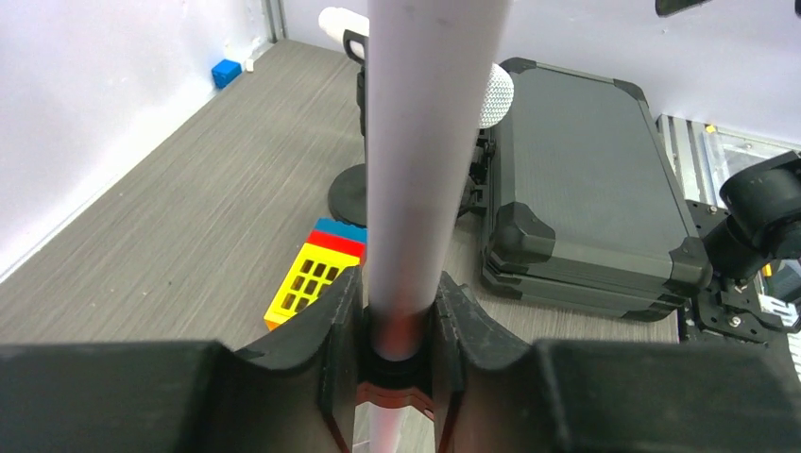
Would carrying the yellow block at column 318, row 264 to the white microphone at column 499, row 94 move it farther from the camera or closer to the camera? Closer.
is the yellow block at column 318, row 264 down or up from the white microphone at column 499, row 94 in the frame Down.
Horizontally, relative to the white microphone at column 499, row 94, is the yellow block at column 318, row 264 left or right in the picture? Left.
